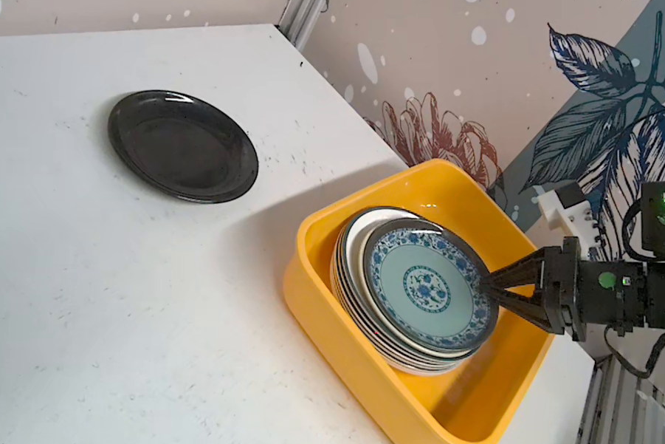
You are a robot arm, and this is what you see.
Q: To keep the black plate @ x=179, y=141 in view, which half of the photo should you cover, the right or left?
A: Right.
Q: If you had to point to where the black plate @ x=179, y=141 is, would you point left or right of centre?
A: Left.
